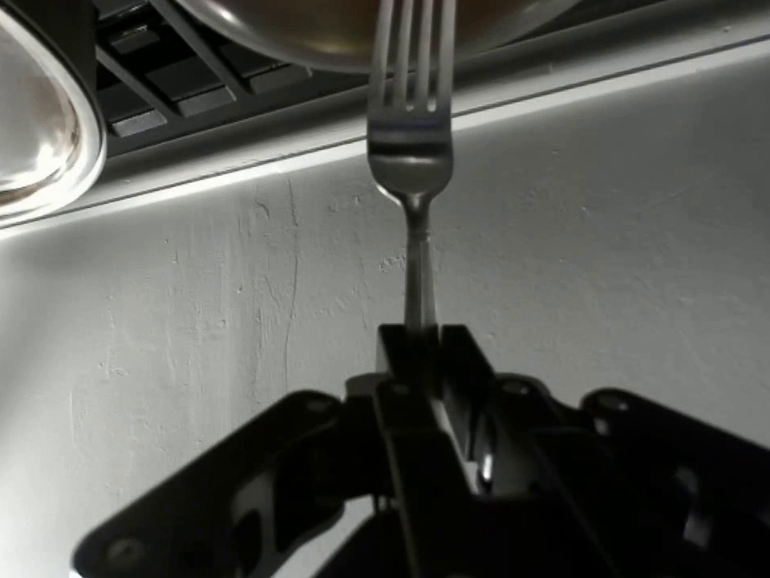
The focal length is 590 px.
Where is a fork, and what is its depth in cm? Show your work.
Location: (407, 109)
Edges: (371, 171), (451, 172)
Apparent size = sqrt((451 - 371)^2 + (172 - 171)^2) = 80 px
Actual size ≈ 2.4 cm
Distance from the camera = focal length * actual size / apparent size = 590 * 2.4 / 80 = 17.7 cm
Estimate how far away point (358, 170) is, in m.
0.438
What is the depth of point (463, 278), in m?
0.385
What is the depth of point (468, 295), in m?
0.381
